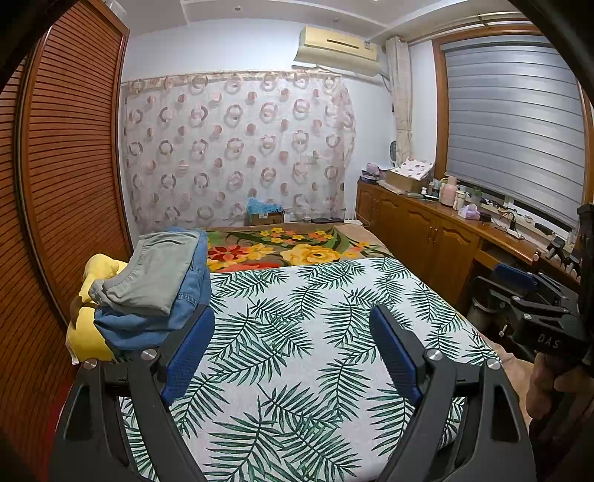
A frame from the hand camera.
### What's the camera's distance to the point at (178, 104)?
approx. 62.7 in

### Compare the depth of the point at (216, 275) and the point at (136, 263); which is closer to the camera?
the point at (136, 263)

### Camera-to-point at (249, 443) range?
approx. 7.5 in

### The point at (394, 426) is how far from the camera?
approx. 8.0 in

